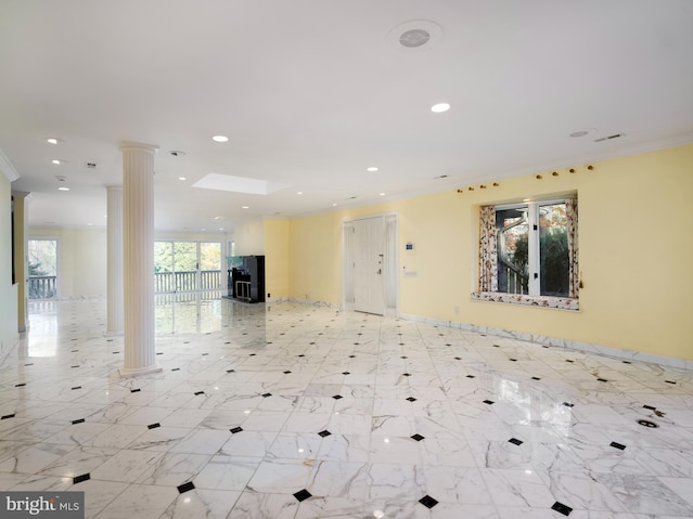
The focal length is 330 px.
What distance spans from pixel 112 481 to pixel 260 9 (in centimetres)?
300

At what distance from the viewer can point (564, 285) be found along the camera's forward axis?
204 inches

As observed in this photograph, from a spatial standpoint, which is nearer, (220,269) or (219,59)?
(219,59)

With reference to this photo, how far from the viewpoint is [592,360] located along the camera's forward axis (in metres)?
4.32

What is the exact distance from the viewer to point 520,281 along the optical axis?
5782mm

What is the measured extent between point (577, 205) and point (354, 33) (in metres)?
4.56

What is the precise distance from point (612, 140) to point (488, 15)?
3.18 metres

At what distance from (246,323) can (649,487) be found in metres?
6.63

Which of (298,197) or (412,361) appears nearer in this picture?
(412,361)

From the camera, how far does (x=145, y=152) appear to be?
156 inches

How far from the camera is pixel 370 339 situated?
5635 millimetres

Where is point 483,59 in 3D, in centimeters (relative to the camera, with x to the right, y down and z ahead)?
(98, -143, 233)

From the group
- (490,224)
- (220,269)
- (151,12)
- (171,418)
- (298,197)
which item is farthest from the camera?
(220,269)

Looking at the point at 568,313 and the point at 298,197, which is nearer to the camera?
the point at 568,313

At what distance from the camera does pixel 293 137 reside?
3.76 m

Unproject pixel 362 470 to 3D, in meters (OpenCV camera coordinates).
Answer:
(0.11, 1.40, 2.17)

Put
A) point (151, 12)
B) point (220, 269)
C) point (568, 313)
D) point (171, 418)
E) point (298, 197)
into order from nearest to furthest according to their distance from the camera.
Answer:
point (151, 12), point (171, 418), point (568, 313), point (298, 197), point (220, 269)

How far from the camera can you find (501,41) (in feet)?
7.04

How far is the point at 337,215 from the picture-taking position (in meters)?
9.03

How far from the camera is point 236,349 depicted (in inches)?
203

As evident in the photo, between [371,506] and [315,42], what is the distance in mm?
2845

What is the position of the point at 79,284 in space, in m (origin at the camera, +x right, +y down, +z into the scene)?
(-10.05, 0.95, 12.35)

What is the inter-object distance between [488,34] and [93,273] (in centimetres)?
1515
